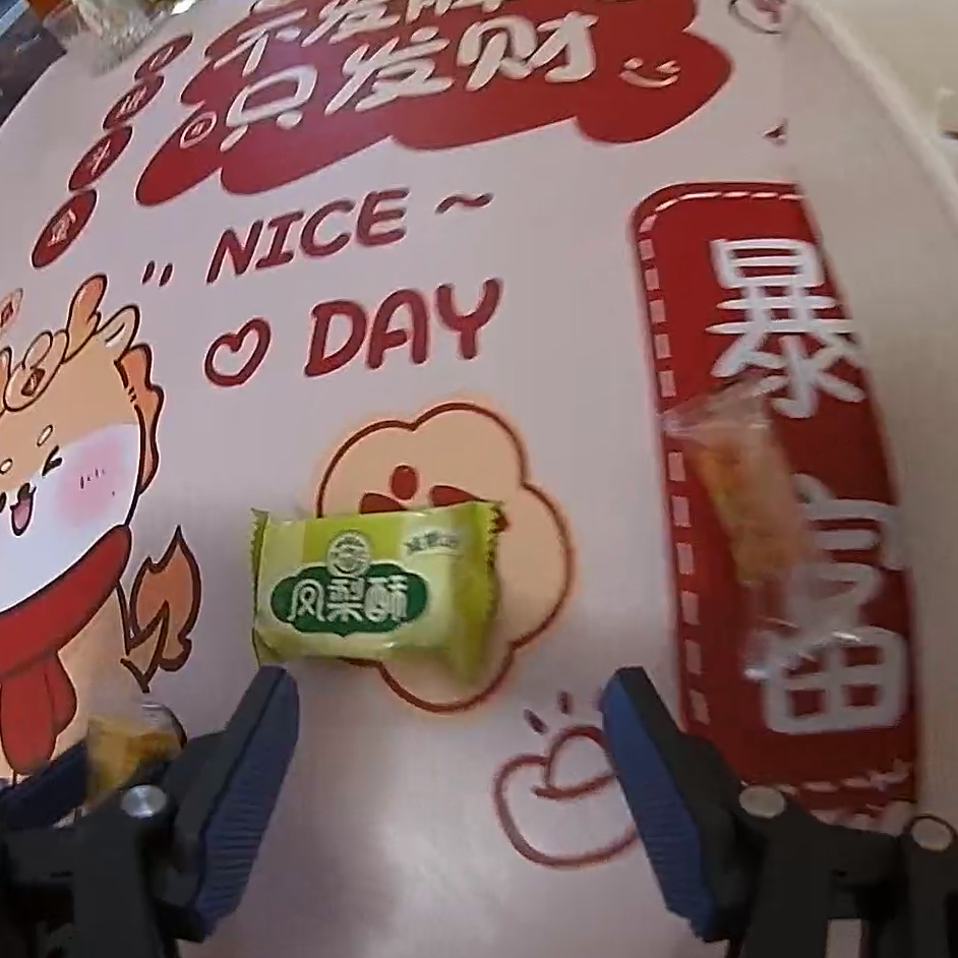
the green pastry packet how wide
A rough figure will do. roughly 39 millimeters
How much does the green pastry packet measure along its longest side? A rough figure will do. roughly 67 millimeters
Does the green pastry packet or the white bin sit farther from the camera? the green pastry packet
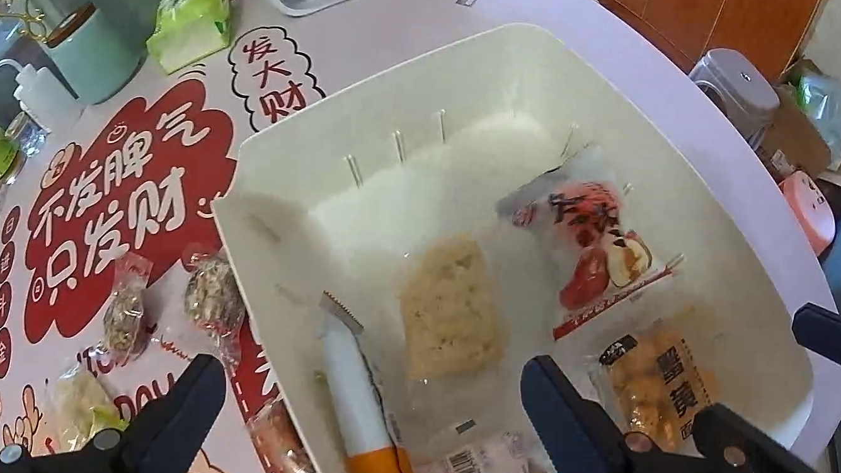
Does the green-white pack at (79, 407) or the white-and-orange stick sit farther from the camera? the green-white pack
